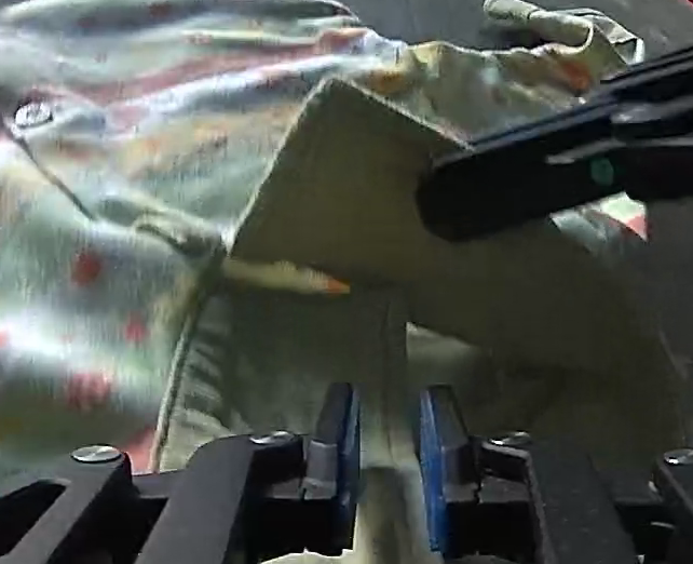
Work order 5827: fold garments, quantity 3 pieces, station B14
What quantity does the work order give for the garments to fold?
3 pieces

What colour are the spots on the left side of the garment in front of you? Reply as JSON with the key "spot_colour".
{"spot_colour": "red"}

Pixel <114, 392> or the small green patterned shirt @ <40, 55>: which one is farther away from the camera?
The small green patterned shirt @ <40, 55>

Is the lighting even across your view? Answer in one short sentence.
No, the left side is brightly lit while the middle and right are in shadow.

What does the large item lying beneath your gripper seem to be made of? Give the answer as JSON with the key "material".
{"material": "fabric"}

